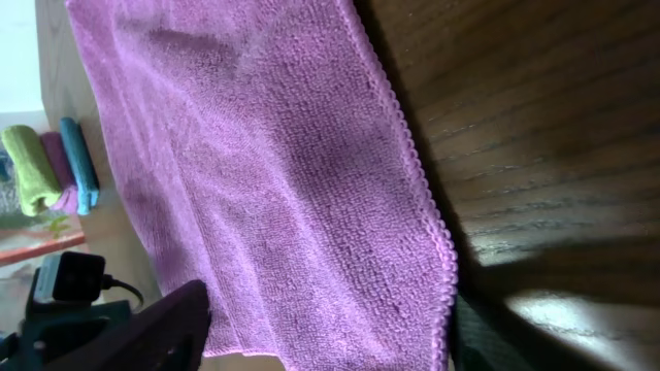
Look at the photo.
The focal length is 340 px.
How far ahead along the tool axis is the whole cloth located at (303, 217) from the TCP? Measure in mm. 33mm in the pointing direction.
